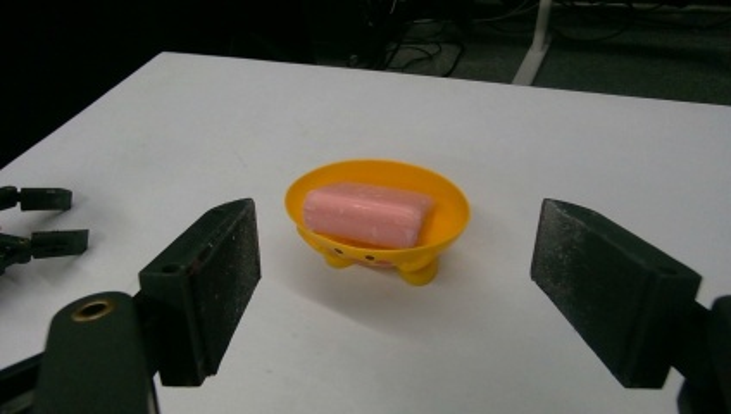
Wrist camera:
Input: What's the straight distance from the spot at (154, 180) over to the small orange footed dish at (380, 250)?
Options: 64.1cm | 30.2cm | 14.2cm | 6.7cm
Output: 30.2cm
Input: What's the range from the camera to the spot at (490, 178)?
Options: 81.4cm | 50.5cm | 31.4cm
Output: 31.4cm
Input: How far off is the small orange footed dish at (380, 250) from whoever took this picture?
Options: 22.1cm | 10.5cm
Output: 22.1cm
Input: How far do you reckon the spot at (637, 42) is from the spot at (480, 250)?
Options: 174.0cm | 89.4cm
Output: 174.0cm
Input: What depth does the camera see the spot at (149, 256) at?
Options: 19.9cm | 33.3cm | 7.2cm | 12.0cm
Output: 33.3cm
